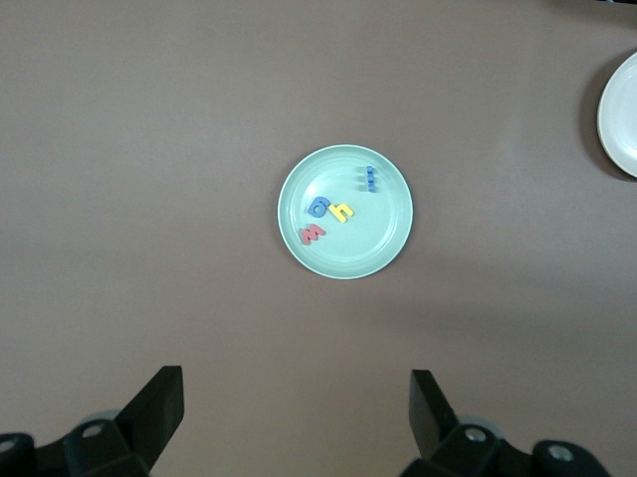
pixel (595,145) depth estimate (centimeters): 58.2
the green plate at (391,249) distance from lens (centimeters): 58.2
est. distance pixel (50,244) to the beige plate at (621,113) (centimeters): 90.0
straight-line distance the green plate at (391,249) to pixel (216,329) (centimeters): 30.7
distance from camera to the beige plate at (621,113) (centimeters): 56.6
